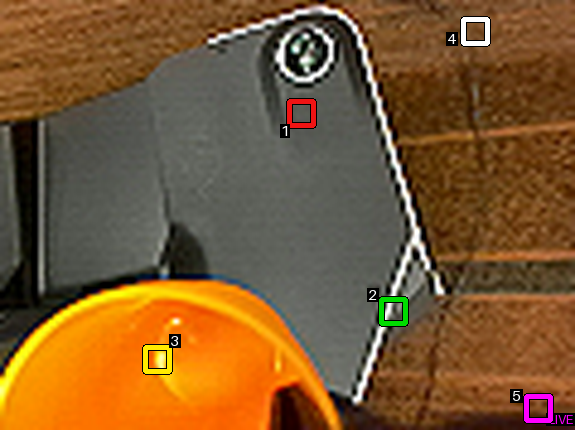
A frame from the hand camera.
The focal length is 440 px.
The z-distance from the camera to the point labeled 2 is 40cm.
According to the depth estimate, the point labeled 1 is 43cm from the camera.
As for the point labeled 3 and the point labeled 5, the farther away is the point labeled 5.
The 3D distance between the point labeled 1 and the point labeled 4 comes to 26cm.
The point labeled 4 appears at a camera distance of 53cm.
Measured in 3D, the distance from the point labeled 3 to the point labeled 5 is 64cm.
